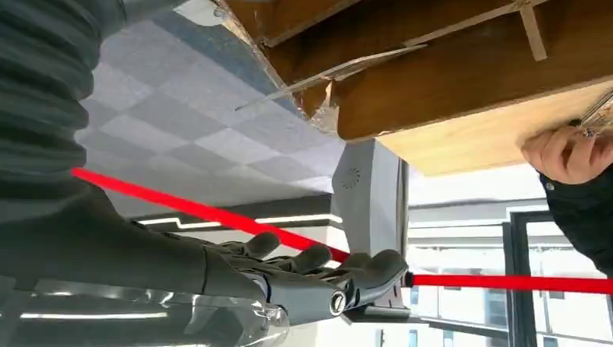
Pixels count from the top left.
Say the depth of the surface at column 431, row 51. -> 16.2 cm
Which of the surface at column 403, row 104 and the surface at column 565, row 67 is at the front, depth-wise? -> the surface at column 565, row 67
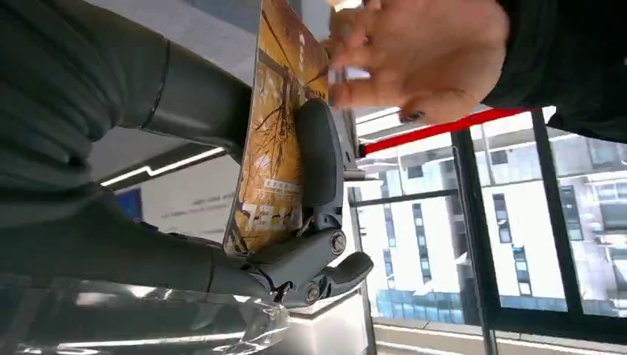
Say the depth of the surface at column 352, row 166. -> 133.1 cm
